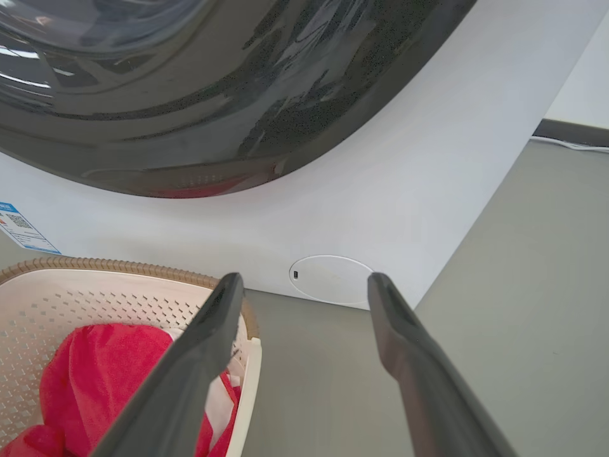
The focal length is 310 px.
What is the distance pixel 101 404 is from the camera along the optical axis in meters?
0.34

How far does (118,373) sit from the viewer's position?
1.189ft

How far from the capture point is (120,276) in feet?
1.17

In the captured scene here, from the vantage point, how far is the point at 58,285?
353 millimetres

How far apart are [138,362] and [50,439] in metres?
0.11

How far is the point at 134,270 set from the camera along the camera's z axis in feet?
1.15

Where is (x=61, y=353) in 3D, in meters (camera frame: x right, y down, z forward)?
(-0.301, 0.155, 0.377)

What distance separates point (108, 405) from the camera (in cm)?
33.4

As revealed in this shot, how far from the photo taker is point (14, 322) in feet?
1.12

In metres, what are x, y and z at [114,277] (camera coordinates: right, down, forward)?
(-0.219, 0.057, 0.357)

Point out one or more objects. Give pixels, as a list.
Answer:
- basket [104, 299]

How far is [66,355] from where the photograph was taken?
375 mm
